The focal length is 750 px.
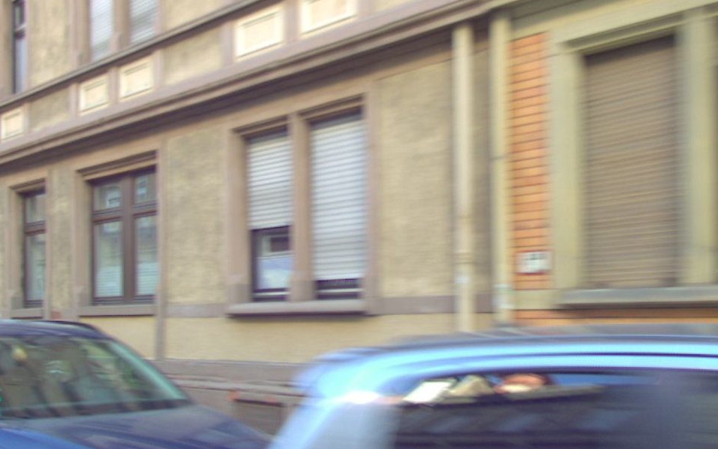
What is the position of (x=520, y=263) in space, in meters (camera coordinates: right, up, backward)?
(1.34, -0.32, -6.29)

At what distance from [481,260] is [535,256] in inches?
19.4

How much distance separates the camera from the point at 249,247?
8623 millimetres

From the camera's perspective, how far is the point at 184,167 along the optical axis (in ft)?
30.2

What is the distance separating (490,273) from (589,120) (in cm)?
142

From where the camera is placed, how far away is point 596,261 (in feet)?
20.0

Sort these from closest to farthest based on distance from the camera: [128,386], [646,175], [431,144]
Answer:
[128,386] → [646,175] → [431,144]

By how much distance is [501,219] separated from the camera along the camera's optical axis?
6.35m

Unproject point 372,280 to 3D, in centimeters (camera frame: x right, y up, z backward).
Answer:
(13, -52, -724)

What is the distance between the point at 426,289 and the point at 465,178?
103cm

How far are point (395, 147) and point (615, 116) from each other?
78.7 inches

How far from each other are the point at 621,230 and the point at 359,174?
2706 mm

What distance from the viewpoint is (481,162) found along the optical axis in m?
6.63

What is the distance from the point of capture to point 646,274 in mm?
5870

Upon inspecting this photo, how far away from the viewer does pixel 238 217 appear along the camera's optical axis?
857 cm

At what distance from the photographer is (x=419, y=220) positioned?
7.00m

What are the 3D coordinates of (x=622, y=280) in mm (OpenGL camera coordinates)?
(2064, -434, -5998)

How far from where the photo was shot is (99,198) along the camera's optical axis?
11.0 metres

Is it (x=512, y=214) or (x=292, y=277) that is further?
(x=292, y=277)

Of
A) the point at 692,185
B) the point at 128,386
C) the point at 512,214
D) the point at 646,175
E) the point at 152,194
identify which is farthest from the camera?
the point at 152,194

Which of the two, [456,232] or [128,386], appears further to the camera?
[456,232]

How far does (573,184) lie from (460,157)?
1049 mm

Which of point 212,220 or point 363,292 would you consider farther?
point 212,220
